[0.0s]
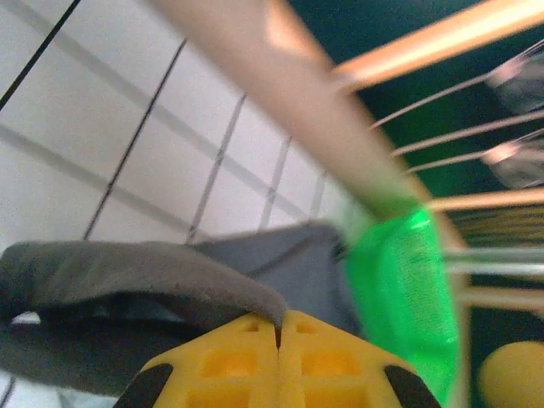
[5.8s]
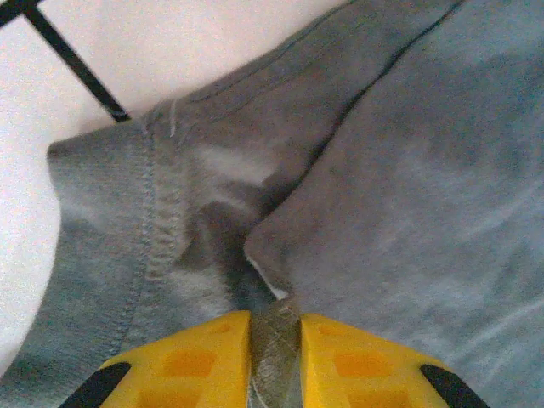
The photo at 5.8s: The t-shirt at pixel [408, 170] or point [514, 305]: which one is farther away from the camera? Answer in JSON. {"result": "point [514, 305]"}
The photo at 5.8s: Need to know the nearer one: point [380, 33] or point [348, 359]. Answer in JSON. {"result": "point [348, 359]"}
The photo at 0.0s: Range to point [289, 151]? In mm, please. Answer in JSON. {"result_mm": 512}
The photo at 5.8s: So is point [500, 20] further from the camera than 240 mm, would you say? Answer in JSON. {"result": false}
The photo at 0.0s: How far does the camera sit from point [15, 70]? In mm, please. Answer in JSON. {"result_mm": 267}
